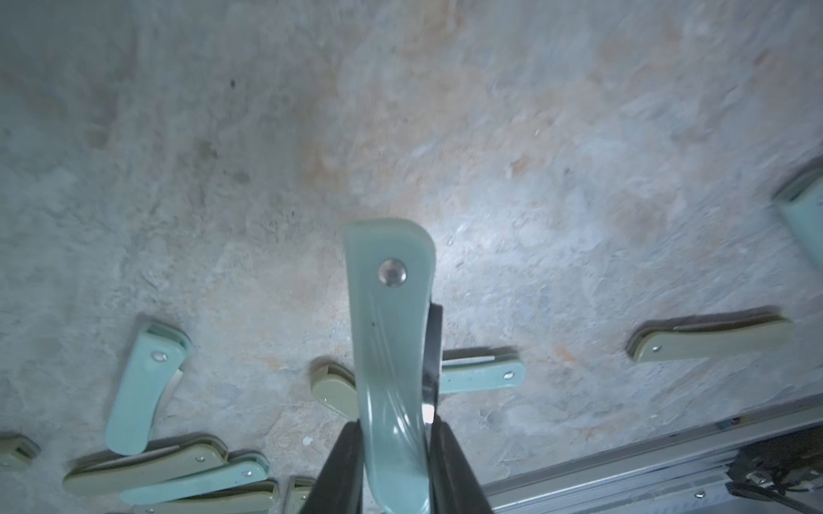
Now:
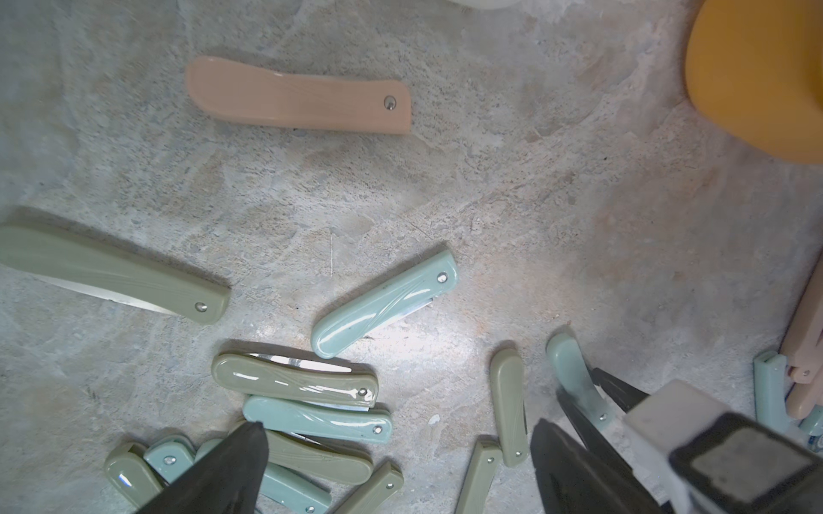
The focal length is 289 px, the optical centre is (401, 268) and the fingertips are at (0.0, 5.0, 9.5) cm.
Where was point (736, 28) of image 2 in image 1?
out of view
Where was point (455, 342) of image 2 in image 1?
[259, 384]
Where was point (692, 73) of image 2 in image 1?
out of view
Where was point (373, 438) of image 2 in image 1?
[247, 480]
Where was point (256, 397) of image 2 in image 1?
[123, 491]
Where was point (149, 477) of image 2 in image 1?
out of view
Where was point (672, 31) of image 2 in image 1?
out of view
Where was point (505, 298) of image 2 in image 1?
[272, 325]
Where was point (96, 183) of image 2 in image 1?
out of view
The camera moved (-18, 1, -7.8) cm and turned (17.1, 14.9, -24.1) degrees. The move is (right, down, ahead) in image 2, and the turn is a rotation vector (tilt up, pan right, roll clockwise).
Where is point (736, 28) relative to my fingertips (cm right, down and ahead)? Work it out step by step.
In image 1: out of view, so can't triangulate
Depth by eye: about 13.6 cm
Right of the camera: about 15.7 cm
Down from the camera: about -10.6 cm
Offset = (right, down, depth) - fingertips = (15.7, -10.6, 13.6) - (0.0, 5.0, 9.5) = (15.7, -15.6, 4.1) cm
Between the fingers? no
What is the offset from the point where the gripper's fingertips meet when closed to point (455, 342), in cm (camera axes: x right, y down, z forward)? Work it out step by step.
In image 1: (259, 384)
Lens distortion: small
With the camera's turn undone = (259, 384) rotated by (-17.1, -14.9, 24.1) degrees = (35, 419)
Shift in x = 35 - 455 = -420 px
Pixels from centre = 35 - 401 = -366 px
Depth = (focal length * move right - pixels from centre * move ahead) / shift = (289 * (-18) - (-366) * (-7.8)) / (-420) = (-5202 - 2854.8) / (-420) = -8056.8 / (-420) = 19.2 cm
Right of the camera: about 3.5 cm
Down from the camera: about 4.6 cm
Offset = (right, down, depth) - fingertips = (3.5, 4.6, 19.2) - (0.0, 5.0, 9.5) = (3.5, -0.4, 9.7) cm
Between the fingers? no
